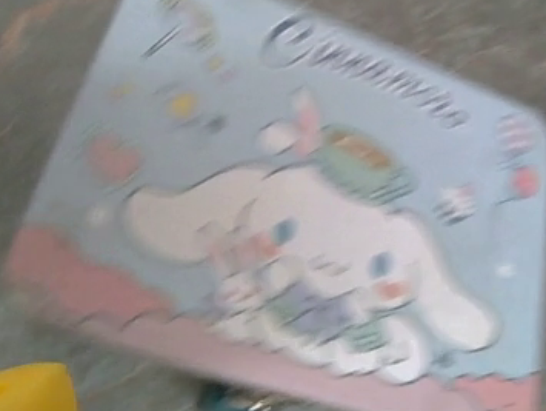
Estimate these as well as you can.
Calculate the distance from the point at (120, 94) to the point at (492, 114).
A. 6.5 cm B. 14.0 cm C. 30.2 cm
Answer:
B
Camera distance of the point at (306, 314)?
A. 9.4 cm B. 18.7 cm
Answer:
B
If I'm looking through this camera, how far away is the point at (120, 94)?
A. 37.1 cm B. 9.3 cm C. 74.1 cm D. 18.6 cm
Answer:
D
